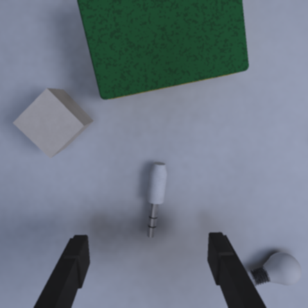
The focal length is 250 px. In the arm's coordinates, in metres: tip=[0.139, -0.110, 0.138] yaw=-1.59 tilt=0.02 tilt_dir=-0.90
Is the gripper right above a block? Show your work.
Block: pixel (53, 121)
Spot straight below the gripper: (147, 218)
Error right in the picture ~ -0.055 m
Error up in the picture ~ 0.080 m
Picture right, in the arm's axes = (cos(yaw), sin(yaw)) = (cos(-1.59), sin(-1.59)) = (-0.019, -1.000)
Picture up, in the arm's axes = (-sin(yaw), cos(yaw)) = (1.000, -0.019)
Move = error right * picture right + error up * picture up = -0.055 * (-0.019, -1.000) + 0.080 * (1.000, -0.019) = (0.081, 0.053) m
Goal = tip + move = (0.139, -0.110) + (0.081, 0.053) = (0.220, -0.057) m
Length of the move = sqrt(0.081**2 + 0.053**2) = 0.097 m
Lined up (within 0.02 m)? 0.097 >= 0.02, so no
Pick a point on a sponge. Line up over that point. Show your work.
Sponge: pixel (162, 42)
Spot straight below the gripper: (147, 218)
Error right in the picture ~ 0.010 m
Error up in the picture ~ 0.122 m
Picture right, in the arm's axes = (cos(yaw), sin(yaw)) = (cos(-1.59), sin(-1.59)) = (-0.019, -1.000)
Picture up, in the arm's axes = (-sin(yaw), cos(yaw)) = (1.000, -0.019)
Move = error right * picture right + error up * picture up = 0.010 * (-0.019, -1.000) + 0.122 * (1.000, -0.019) = (0.122, -0.012) m
Goal = tip + move = (0.139, -0.110) + (0.122, -0.012) = (0.261, -0.122) m
Length of the move = sqrt(0.122**2 + (-0.012)**2) = 0.123 m
Lined up already (within 0.02 m)? 0.123 >= 0.02, so no
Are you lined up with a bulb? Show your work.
Bulb: pixel (278, 271)
Spot straight below the gripper: (147, 218)
Error right in the picture ~ 0.098 m
Error up in the picture ~ -0.036 m
Picture right, in the arm's axes = (cos(yaw), sin(yaw)) = (cos(-1.59), sin(-1.59)) = (-0.019, -1.000)
Picture up, in the arm's axes = (-sin(yaw), cos(yaw)) = (1.000, -0.019)
Move = error right * picture right + error up * picture up = 0.098 * (-0.019, -1.000) + (-0.036) * (1.000, -0.019) = (-0.038, -0.097) m
Goal = tip + move = (0.139, -0.110) + (-0.038, -0.097) = (0.101, -0.207) m
Length of the move = sqrt((-0.038)**2 + (-0.097)**2) = 0.104 m
Lined up (within 0.02 m)? 0.104 >= 0.02, so no
